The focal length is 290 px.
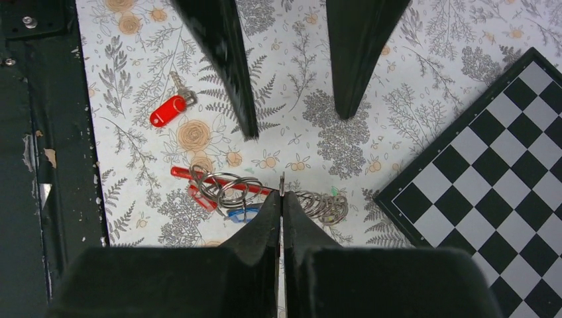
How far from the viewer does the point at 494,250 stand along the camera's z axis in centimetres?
32.7

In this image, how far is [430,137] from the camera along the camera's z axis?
0.37m

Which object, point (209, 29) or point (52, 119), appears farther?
point (52, 119)

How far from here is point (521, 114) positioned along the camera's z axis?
0.36m

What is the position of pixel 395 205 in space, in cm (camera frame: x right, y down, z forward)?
(12.8, 5.0, 32.9)

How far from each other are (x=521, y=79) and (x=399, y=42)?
16.5 cm

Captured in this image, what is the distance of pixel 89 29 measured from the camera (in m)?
0.36

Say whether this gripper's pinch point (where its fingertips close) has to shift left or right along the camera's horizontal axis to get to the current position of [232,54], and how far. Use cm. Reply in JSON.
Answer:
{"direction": "left", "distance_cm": 1.7}

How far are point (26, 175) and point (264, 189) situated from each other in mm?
268

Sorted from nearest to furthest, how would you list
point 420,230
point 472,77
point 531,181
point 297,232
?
point 297,232, point 420,230, point 531,181, point 472,77

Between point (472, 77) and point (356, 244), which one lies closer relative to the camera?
point (356, 244)

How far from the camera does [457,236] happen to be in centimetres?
32.7

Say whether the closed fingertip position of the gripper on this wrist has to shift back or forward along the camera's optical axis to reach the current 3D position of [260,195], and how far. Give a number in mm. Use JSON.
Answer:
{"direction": "forward", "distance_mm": 190}

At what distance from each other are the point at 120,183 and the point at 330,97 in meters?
0.28

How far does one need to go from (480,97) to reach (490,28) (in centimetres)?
13.1

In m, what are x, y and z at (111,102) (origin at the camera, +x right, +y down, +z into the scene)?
(-0.210, -0.073, 0.347)

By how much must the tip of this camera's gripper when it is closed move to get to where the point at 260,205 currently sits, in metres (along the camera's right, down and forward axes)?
(-0.027, 0.033, 0.186)

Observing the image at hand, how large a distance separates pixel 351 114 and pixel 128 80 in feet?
1.05

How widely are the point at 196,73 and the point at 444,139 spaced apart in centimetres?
32.0

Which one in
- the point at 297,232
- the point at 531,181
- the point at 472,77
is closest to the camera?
the point at 297,232

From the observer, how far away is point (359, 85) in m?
0.13

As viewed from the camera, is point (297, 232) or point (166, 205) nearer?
point (297, 232)

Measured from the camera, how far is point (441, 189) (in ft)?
1.10

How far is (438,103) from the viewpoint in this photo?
0.38 m

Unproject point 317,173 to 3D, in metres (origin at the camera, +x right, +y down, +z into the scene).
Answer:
(0.041, 0.014, 0.350)

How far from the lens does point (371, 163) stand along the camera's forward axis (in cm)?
35.8

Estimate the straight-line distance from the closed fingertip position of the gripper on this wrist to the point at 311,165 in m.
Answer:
0.21
